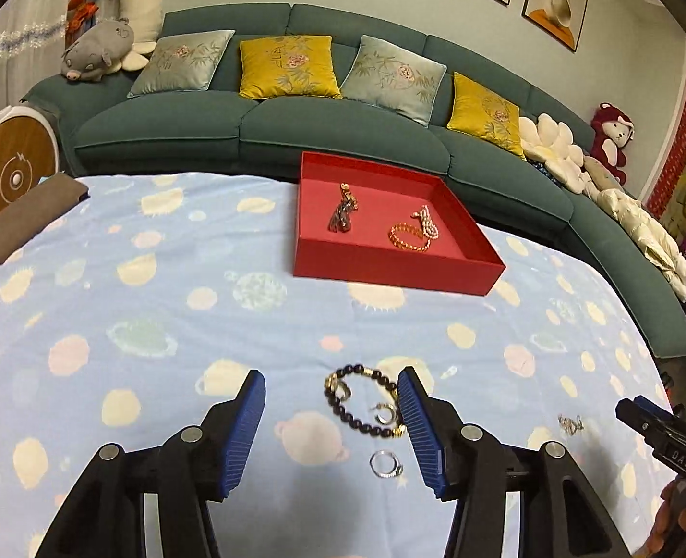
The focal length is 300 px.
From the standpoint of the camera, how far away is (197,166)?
891 millimetres

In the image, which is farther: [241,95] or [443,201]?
[241,95]

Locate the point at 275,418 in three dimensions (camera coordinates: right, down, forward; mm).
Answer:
(-47, 97, 189)

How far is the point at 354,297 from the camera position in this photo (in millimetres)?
293

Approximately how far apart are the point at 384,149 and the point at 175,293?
0.82m

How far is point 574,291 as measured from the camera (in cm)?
43.1

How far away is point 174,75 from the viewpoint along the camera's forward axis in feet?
2.94

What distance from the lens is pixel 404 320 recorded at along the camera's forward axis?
11.22 inches

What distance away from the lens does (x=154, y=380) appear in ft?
0.60

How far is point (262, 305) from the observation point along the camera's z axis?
0.858 ft

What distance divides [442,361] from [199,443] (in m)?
0.24

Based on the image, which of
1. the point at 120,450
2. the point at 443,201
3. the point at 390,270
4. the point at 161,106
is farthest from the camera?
the point at 161,106

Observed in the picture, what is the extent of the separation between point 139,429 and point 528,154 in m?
1.64

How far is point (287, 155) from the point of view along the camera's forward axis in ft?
2.85

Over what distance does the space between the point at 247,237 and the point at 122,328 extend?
17.2 cm

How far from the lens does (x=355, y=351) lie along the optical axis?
9.74 inches

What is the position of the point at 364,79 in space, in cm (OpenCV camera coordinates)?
(10.0, -87.3, 108.7)

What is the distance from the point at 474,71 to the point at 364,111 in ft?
2.70

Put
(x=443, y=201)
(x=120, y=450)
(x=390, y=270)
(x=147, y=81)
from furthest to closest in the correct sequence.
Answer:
(x=147, y=81)
(x=443, y=201)
(x=390, y=270)
(x=120, y=450)

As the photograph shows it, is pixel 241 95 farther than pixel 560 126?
No

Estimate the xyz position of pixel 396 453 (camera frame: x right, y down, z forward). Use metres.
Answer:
(0.040, 0.126, 0.187)

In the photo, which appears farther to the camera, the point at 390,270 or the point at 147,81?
the point at 147,81

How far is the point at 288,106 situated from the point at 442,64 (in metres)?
0.83
